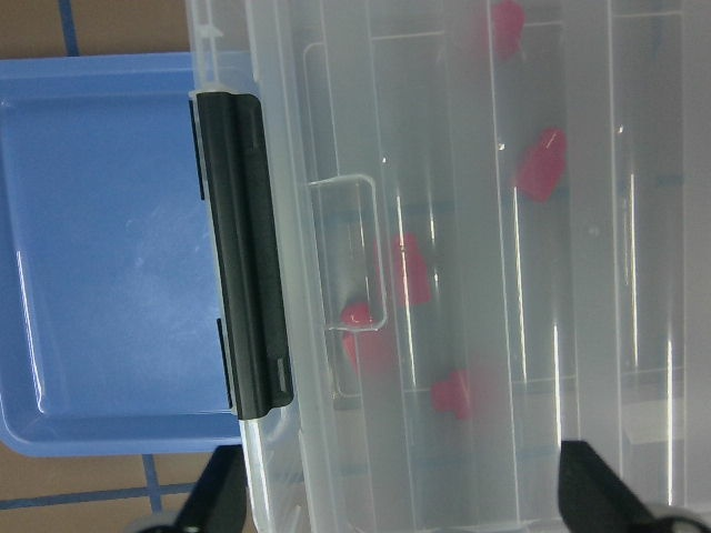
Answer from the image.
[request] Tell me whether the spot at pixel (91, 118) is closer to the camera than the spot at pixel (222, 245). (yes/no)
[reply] No
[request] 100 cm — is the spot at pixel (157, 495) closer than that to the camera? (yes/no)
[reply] Yes
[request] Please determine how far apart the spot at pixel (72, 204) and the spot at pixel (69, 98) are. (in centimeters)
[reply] 8.8 cm
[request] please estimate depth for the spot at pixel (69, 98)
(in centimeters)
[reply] 42.3 cm
